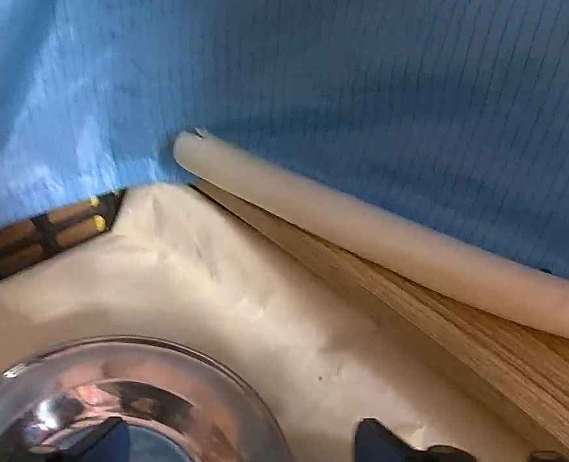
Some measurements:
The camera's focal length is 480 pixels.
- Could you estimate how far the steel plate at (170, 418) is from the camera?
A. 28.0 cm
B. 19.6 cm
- B. 19.6 cm
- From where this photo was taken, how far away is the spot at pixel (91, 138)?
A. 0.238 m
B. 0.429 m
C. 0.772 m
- A. 0.238 m
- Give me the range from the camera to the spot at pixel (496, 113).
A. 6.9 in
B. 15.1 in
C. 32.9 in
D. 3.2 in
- A. 6.9 in
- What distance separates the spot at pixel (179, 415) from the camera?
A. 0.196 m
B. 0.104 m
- A. 0.196 m
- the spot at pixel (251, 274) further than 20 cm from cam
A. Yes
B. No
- A. Yes
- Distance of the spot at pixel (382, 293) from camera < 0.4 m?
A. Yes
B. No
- A. Yes
